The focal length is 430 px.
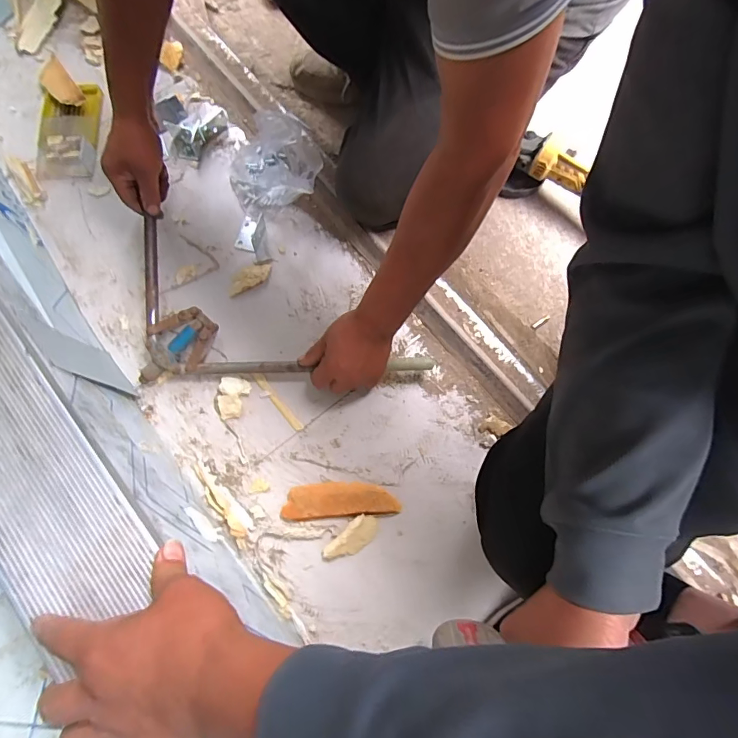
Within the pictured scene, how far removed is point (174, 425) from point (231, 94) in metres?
0.545

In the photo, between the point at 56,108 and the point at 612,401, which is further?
the point at 56,108

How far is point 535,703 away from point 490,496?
0.314 m

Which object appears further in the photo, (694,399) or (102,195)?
(102,195)

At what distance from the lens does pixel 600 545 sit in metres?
0.288

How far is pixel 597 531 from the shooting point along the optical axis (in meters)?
0.290

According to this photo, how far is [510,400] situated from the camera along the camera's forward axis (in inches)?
23.47

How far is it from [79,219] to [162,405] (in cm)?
32.6

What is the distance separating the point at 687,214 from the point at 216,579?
0.471m

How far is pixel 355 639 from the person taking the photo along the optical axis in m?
0.512

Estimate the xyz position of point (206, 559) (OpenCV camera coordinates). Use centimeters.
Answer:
(-15.9, 18.6, 41.6)

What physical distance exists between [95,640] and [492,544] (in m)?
0.339

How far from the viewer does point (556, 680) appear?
15.3 centimetres

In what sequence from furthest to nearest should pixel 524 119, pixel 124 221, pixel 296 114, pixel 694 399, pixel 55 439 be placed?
1. pixel 296 114
2. pixel 124 221
3. pixel 55 439
4. pixel 524 119
5. pixel 694 399

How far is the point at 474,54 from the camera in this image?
0.294 m

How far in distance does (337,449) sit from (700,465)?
1.289ft

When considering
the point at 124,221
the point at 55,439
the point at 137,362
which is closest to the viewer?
the point at 55,439

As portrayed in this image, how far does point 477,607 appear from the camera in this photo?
1.725 ft

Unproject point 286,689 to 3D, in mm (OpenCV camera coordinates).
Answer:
(-39, 149, 198)

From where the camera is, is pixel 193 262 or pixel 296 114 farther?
pixel 296 114

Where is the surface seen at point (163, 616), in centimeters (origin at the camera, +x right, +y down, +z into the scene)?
(-12.9, 15.6, 26.7)

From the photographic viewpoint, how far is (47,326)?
484 mm

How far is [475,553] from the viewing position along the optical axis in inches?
21.45
